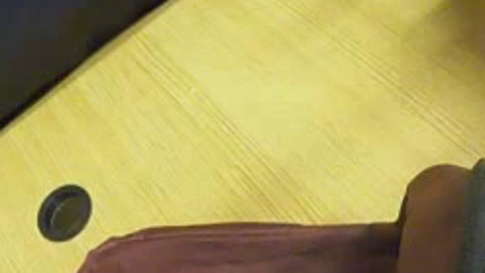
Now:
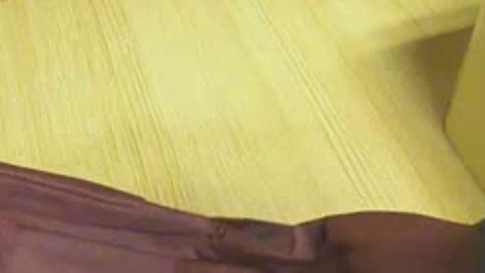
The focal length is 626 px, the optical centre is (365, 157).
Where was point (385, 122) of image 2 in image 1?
[460, 80]
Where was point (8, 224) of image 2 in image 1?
out of view
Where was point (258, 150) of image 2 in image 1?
[366, 143]
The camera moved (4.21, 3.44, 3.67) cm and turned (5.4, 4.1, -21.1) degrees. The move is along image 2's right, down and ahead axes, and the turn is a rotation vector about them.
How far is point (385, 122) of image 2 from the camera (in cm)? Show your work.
Same point in image 1: (460, 80)
Lens distortion: too large to triangulate
Estimated depth ≈ 50.2 cm
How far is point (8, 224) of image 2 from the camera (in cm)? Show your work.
Same point in image 1: out of view, so can't triangulate
Estimated depth ≈ 30.3 cm
